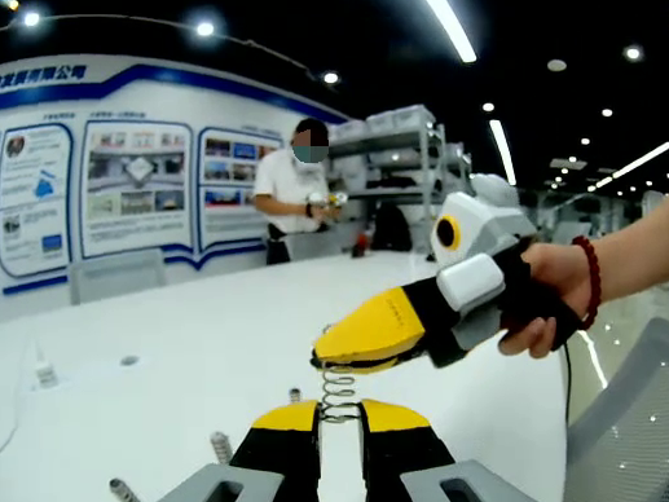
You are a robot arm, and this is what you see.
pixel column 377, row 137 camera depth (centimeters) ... 238.8
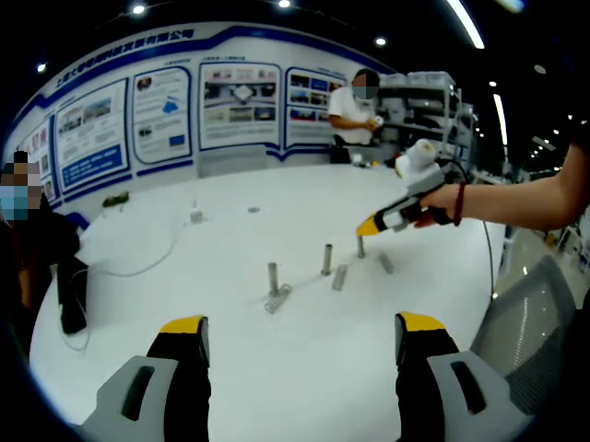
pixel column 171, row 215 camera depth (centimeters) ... 53.7
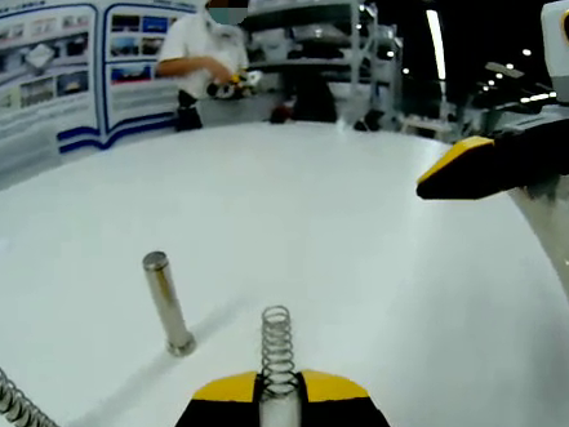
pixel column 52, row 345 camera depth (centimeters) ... 11.0
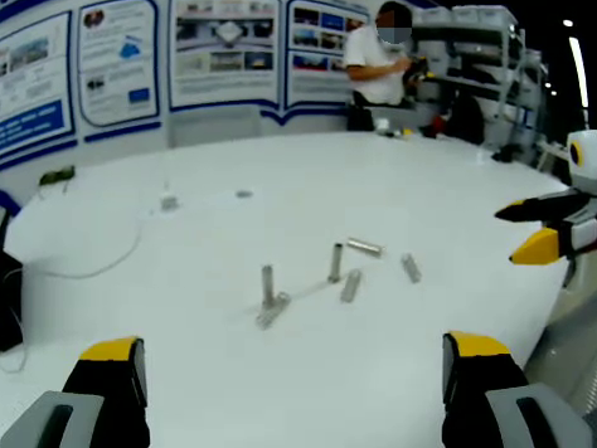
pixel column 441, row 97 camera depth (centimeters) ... 278.5
